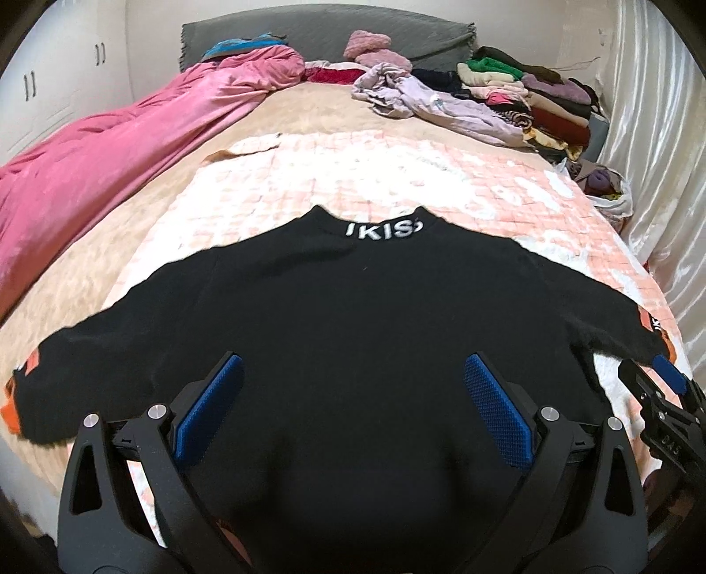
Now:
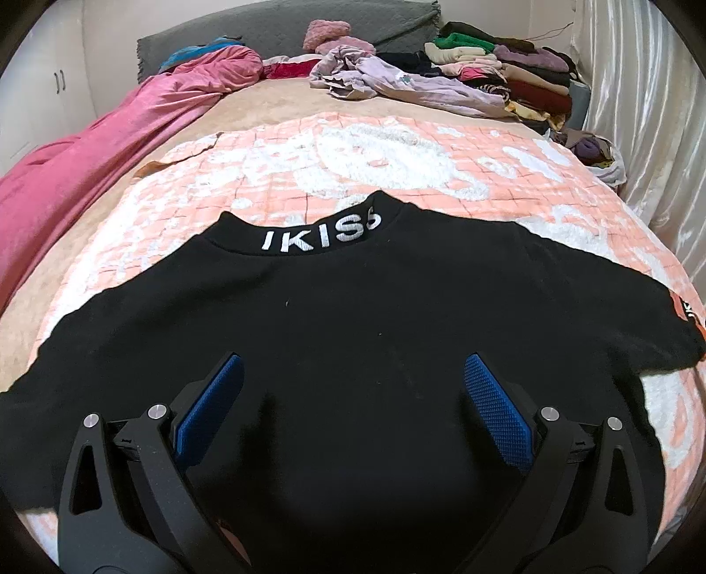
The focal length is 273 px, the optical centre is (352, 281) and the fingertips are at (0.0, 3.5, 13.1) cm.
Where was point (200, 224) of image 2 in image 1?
[289, 210]
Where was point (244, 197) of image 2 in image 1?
[319, 195]
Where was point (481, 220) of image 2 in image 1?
[487, 235]
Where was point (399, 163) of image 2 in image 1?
[432, 184]
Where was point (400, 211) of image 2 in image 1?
[434, 222]
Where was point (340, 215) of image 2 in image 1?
[399, 219]
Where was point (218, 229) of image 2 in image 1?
[314, 217]
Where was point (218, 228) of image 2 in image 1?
[314, 216]
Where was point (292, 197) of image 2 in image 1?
[357, 201]
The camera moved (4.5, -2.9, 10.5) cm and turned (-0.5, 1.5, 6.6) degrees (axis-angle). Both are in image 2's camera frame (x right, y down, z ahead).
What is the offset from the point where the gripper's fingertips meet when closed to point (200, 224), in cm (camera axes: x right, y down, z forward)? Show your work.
Match in image 1: (289, 210)
Lens distortion: too large to triangulate
Depth by eye ≈ 23.1 cm
Right of the camera ≈ -14.8 cm
Down from the camera ≈ -5.6 cm
Offset = (right, down, depth) - fingertips = (-14.8, -5.6, 23.1) - (0.0, 3.5, 13.1) = (-14.8, -9.1, 10.0) cm
If I closed now, would that point be between the fingertips? no
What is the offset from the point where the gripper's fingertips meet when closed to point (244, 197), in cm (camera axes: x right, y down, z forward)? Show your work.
Match in image 1: (319, 195)
Lens distortion: too large to triangulate
Depth by eye ≈ 26.1 cm
Right of the camera ≈ -11.4 cm
Down from the camera ≈ -8.9 cm
Offset = (right, down, depth) - fingertips = (-11.4, -8.9, 26.1) - (0.0, 3.5, 13.1) = (-11.4, -12.4, 13.0) cm
If I closed now, would that point be between the fingertips? no
